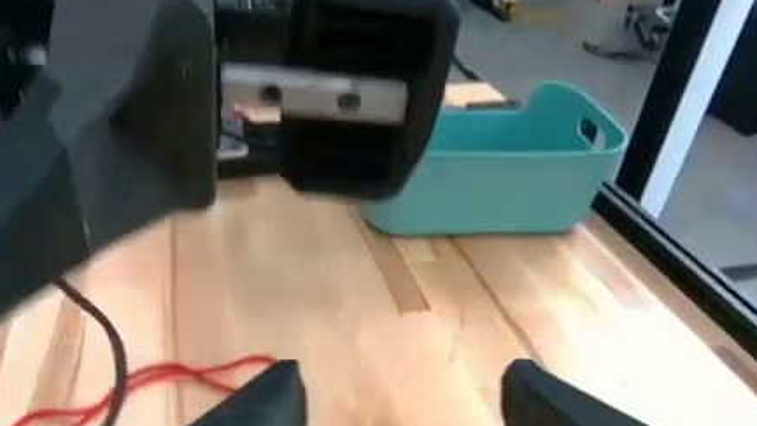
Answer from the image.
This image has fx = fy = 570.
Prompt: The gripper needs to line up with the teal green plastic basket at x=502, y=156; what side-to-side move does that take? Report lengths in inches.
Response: 3.4 inches right

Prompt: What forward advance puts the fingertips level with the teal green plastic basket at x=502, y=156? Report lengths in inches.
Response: 12.0 inches

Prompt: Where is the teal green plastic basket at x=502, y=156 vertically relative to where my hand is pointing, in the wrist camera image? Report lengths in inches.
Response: 0.2 inches up

